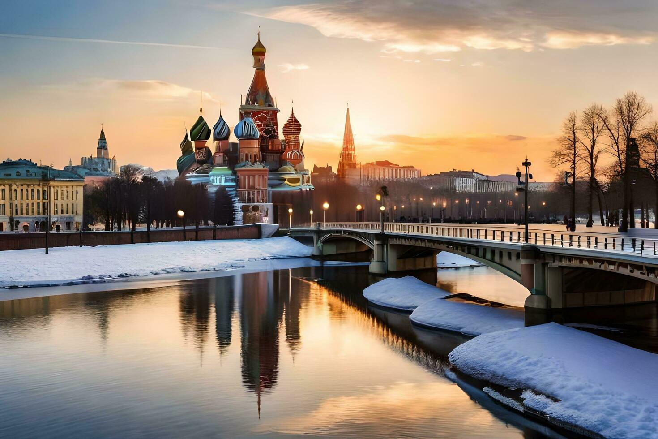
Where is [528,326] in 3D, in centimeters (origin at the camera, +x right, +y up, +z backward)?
(977, -522, -3158)

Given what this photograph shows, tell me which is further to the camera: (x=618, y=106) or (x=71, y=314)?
(x=618, y=106)

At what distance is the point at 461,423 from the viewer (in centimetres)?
2033

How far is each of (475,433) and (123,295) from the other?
115 feet

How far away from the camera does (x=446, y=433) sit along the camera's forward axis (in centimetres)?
1955

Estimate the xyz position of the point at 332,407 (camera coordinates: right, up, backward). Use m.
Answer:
(0.13, -6.45, -22.14)

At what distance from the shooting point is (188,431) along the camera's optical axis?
19.6 m

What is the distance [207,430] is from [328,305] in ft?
84.6

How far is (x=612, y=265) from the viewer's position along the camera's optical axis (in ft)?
96.7

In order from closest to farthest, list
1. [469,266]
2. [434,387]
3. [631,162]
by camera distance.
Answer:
[434,387] < [631,162] < [469,266]

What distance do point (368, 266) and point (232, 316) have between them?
3527 cm

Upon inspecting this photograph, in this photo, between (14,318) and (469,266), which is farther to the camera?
(469,266)

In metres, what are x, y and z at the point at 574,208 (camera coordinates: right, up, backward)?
(20.06, 0.86, -52.88)

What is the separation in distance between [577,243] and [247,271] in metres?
40.9

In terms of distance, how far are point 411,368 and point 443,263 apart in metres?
46.2

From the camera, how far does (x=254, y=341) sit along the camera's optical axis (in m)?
32.8

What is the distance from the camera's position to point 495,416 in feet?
68.9

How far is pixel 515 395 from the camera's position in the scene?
2250 cm

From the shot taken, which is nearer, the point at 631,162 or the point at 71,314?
the point at 71,314

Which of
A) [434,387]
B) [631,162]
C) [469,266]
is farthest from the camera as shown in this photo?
[469,266]

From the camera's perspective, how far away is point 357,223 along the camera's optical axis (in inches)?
3105

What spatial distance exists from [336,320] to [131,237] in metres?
41.9

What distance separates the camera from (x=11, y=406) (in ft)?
71.9
